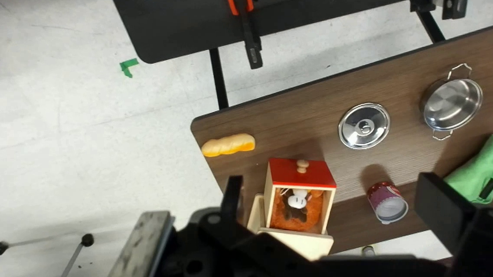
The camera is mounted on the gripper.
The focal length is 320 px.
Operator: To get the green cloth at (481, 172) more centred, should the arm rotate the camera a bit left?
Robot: no
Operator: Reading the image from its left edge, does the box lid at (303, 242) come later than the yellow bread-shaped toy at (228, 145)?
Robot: yes
